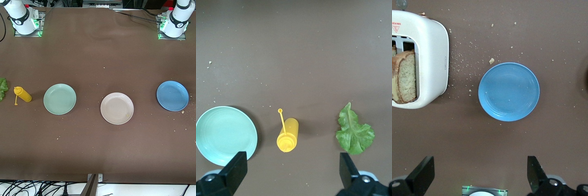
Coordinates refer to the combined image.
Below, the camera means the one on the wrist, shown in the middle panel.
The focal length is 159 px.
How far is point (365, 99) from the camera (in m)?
0.497
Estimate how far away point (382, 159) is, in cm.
52.6
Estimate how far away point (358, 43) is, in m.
0.474
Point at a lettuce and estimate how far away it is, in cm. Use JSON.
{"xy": [352, 132], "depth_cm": 49.9}
